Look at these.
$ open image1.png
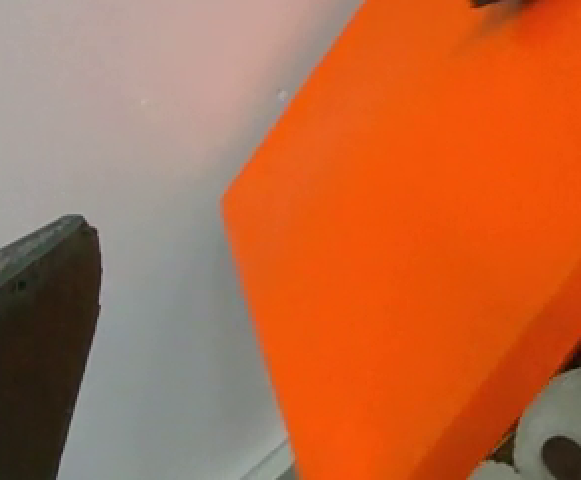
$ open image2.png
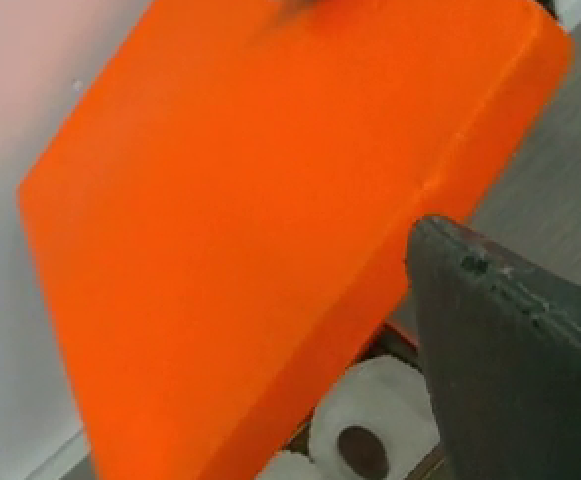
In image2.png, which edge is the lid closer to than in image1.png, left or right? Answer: left
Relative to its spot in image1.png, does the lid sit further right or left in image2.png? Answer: left
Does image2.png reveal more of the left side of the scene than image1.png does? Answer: no
